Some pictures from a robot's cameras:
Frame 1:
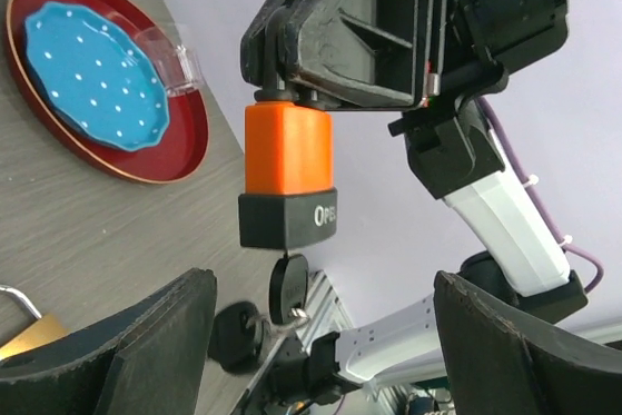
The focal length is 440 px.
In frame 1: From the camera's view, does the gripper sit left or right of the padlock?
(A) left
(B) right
(B)
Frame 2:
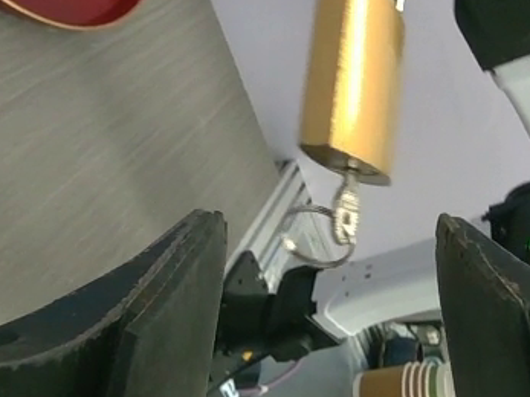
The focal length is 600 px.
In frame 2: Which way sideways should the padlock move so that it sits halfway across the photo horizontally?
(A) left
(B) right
(A)
